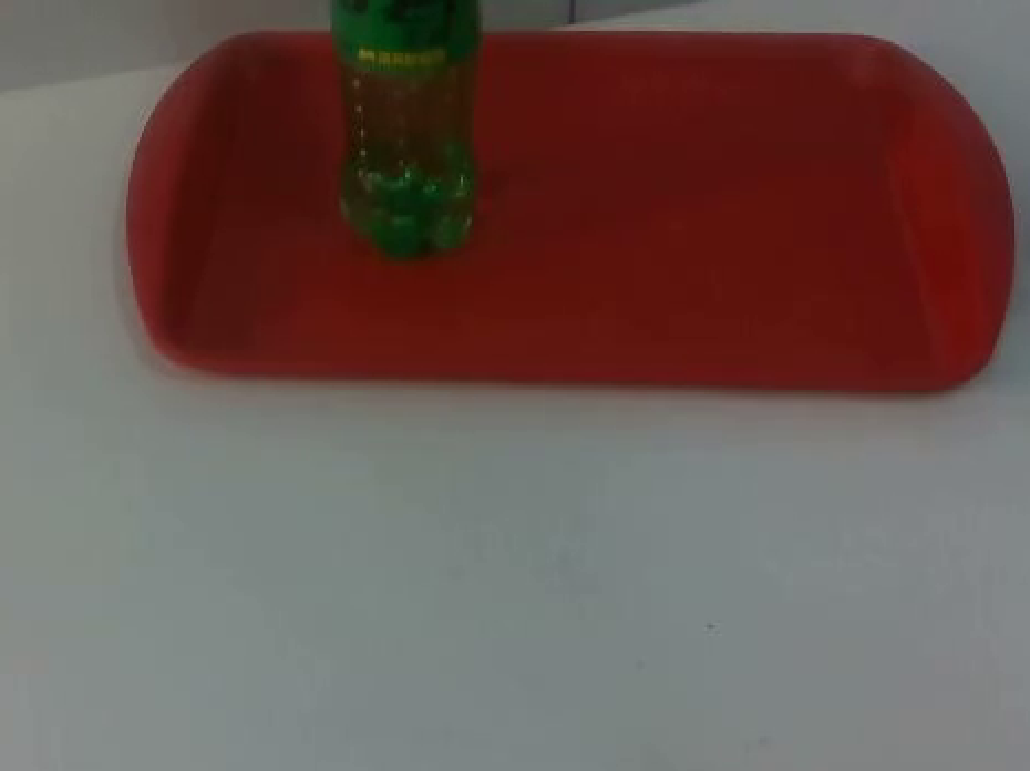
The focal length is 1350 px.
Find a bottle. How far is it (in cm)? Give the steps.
Location: (404, 134)
Edges: (346, 129), (472, 129)
Apparent span = 472 - 346 = 126 px
Actual span ≈ 5.5 cm
Distance from the camera = focal length · actual span / apparent span = 1350 · 5.5 / 126 = 58.9 cm
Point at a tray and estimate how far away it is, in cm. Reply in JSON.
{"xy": [864, 266], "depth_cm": 60.3}
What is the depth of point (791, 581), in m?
0.500
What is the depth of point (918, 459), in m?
0.536
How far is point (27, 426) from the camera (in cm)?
56.4
